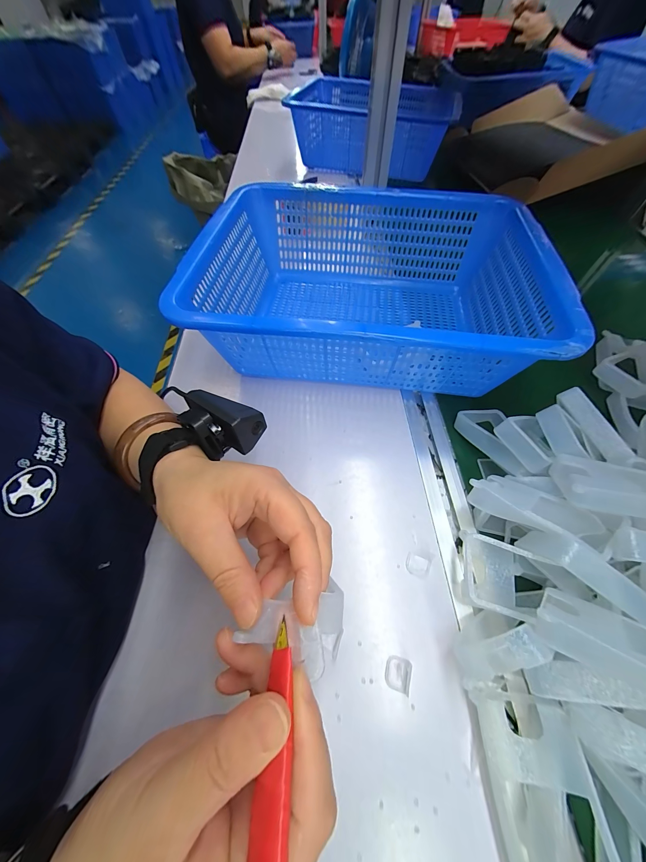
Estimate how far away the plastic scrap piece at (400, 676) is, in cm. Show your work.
Endpoints: (398, 656), (398, 692)
Actual span ≈ 2.7 cm
Apparent span = 692 - 656 = 36 px
Focal length ≈ 280 px
Distance = focal length · actual span / apparent span = 280 · 2.7 / 36 = 21.0 cm
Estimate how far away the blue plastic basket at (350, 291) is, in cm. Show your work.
Endpoints: (160, 294), (594, 330)
Actual span ≈ 55.3 cm
Apparent span = √((594 - 160)² + (330 - 294)²) = 435 px
Distance = focal length · actual span / apparent span = 280 · 55.3 / 435 = 35.6 cm
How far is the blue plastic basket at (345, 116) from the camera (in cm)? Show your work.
Endpoints: (283, 102), (458, 120)
Actual span ≈ 45.2 cm
Apparent span = √((458 - 283)² + (120 - 102)²) = 176 px
Distance = focal length · actual span / apparent span = 280 · 45.2 / 176 = 71.9 cm
